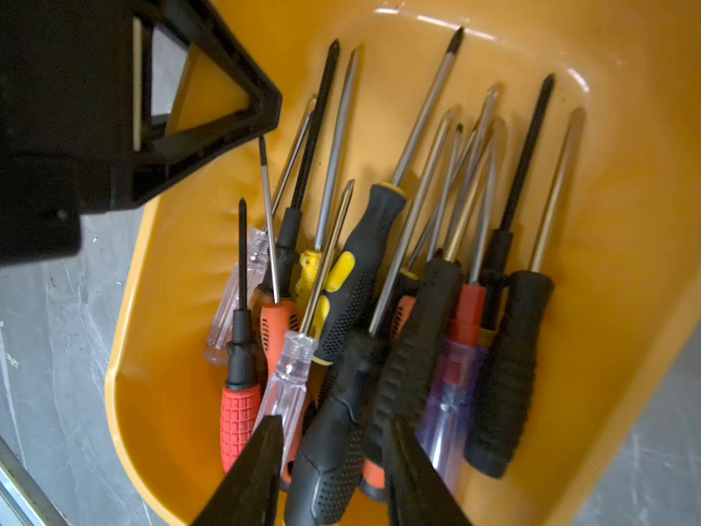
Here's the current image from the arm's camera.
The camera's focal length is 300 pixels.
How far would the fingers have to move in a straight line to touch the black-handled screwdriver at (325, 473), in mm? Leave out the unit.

38

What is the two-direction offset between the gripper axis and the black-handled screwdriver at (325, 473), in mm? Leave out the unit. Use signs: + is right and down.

[1, 37]

